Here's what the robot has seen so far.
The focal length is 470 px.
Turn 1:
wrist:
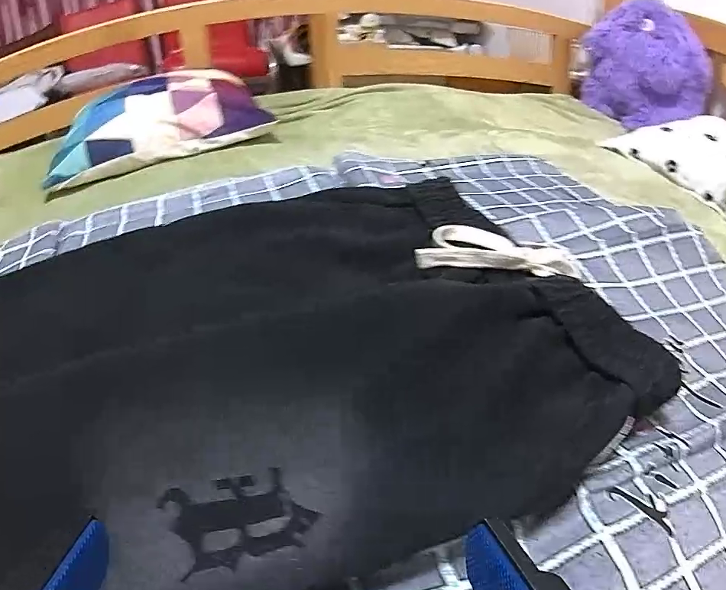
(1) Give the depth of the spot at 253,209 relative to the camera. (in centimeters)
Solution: 42.9
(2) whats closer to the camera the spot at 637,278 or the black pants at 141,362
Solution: black pants at 141,362
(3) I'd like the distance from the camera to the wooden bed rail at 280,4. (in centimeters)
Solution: 86.5
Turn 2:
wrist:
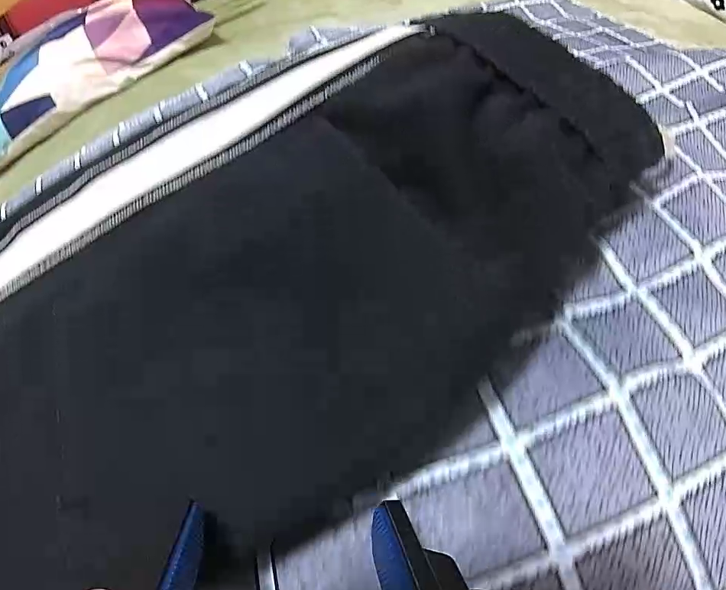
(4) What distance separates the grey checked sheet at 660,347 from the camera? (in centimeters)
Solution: 14.9
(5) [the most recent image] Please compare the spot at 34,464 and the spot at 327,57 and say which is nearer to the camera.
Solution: spot at 34,464
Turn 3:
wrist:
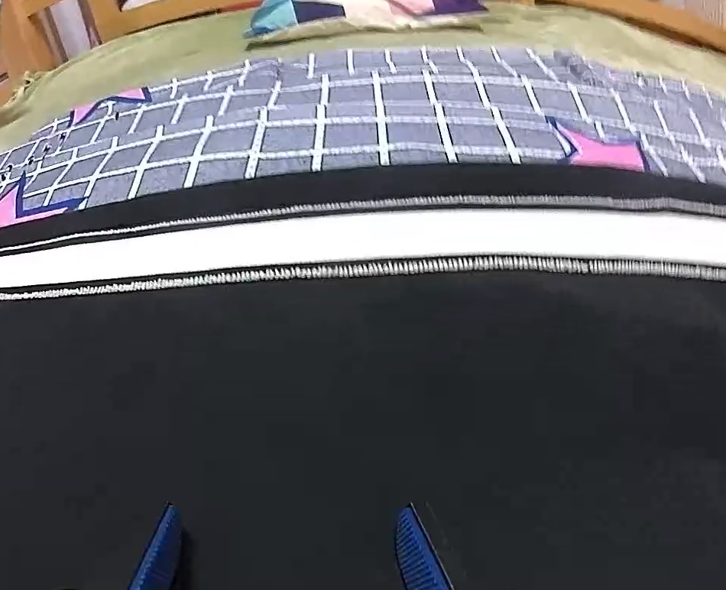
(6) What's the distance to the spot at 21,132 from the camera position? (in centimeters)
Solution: 54.3
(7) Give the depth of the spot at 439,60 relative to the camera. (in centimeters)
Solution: 47.5
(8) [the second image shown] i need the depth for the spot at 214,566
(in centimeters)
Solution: 12.5
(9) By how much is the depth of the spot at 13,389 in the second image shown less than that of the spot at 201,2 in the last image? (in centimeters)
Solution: 70.1
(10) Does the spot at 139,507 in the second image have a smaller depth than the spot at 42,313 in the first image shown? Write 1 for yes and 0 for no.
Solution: 1
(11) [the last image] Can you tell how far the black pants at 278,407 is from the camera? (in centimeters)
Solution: 14.5
